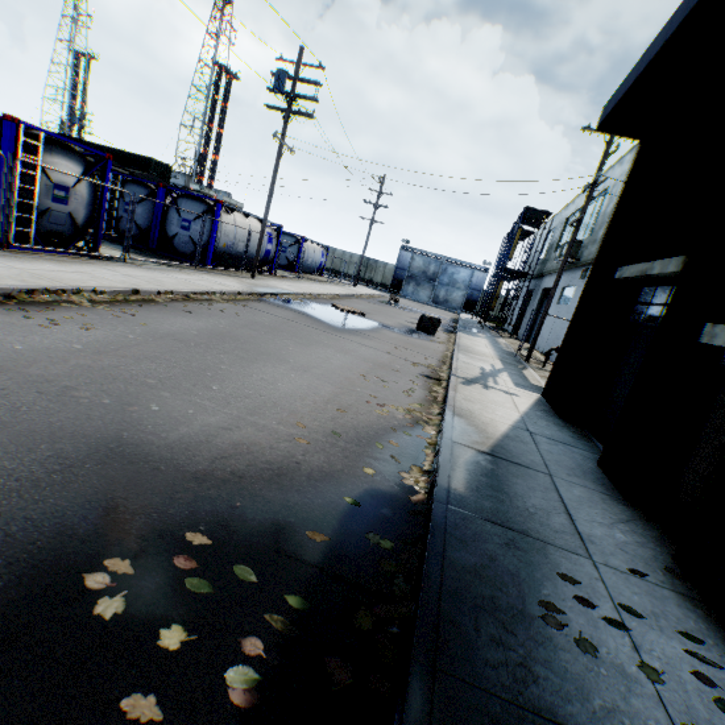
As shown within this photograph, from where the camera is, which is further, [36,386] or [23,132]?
[23,132]

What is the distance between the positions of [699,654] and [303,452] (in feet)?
11.9

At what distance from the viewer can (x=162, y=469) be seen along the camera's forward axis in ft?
11.9

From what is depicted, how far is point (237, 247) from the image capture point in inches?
835

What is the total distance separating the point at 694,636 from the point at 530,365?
14.9m

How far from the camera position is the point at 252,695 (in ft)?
6.68

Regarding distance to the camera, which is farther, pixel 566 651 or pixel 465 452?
pixel 465 452

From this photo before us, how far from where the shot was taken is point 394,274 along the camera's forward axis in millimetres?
55653

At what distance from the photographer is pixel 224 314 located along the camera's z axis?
36.1 feet

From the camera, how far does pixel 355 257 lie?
5663cm

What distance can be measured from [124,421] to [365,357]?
6883 millimetres

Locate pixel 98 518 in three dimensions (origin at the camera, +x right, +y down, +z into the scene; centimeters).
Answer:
(-182, 108, 288)

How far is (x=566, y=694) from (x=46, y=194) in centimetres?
1407

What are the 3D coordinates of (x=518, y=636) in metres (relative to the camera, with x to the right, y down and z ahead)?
(0.98, 1.72, 2.64)

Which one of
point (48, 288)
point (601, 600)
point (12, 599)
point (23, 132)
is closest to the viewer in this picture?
point (12, 599)

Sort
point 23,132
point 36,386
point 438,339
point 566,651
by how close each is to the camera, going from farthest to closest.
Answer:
point 438,339
point 23,132
point 36,386
point 566,651

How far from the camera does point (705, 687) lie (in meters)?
2.67

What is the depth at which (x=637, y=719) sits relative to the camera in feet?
7.53

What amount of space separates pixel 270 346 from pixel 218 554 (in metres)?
6.48

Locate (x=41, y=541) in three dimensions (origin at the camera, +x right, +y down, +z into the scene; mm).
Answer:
(-1973, 1100, 2568)

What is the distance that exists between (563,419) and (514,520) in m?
5.74

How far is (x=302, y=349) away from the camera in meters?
9.52

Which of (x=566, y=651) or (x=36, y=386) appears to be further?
(x=36, y=386)
